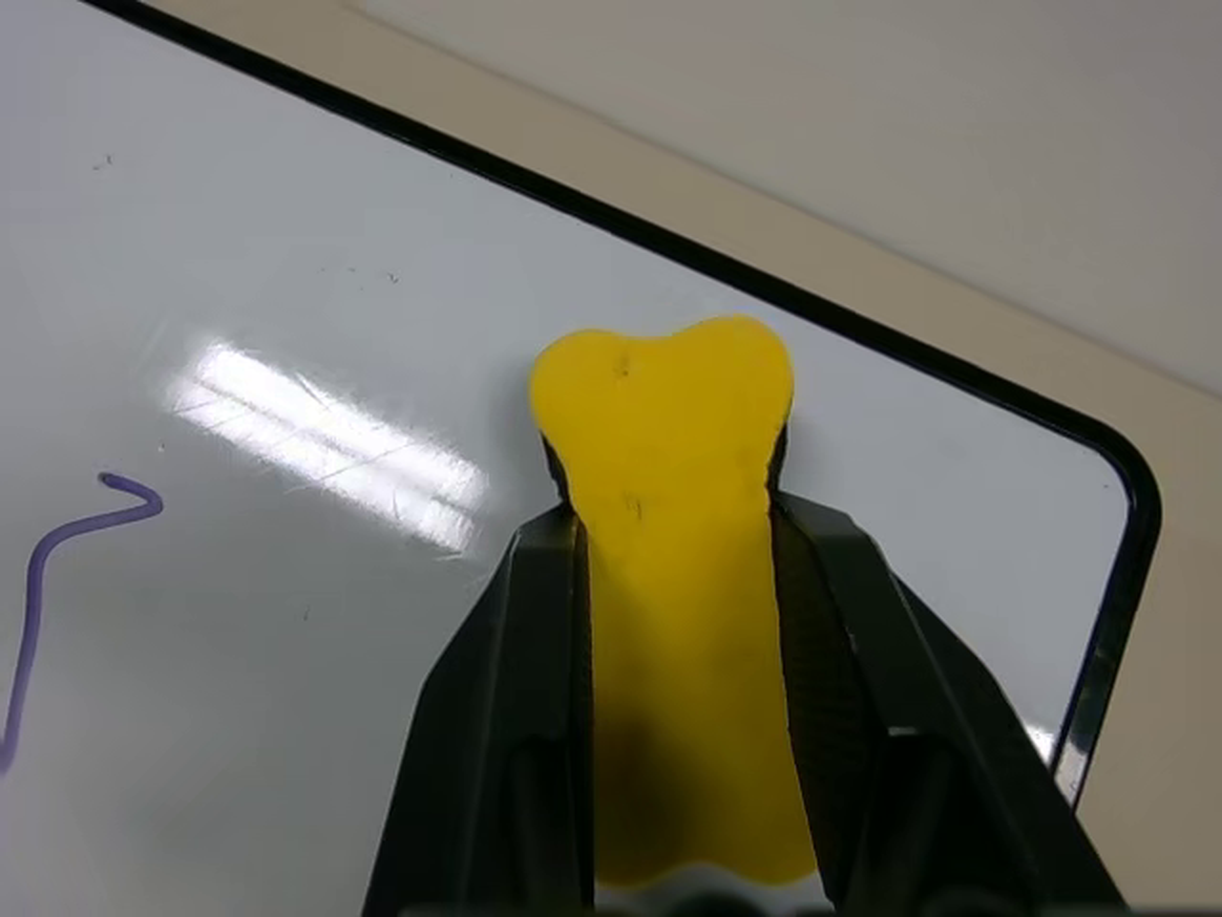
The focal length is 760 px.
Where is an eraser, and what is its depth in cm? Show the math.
Position in the image: (669, 575)
Edge pixels: (656, 336), (704, 862)
Span in the image = sqrt((704 - 656)^2 + (862 - 336)^2) = 528 px
True span: about 6.8 cm
Distance from the camera = focal length * true span / span in the image = 760 * 6.8 / 528 = 9.8 cm
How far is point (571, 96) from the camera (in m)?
0.140
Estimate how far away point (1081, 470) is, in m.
0.116
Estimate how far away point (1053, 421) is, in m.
0.119
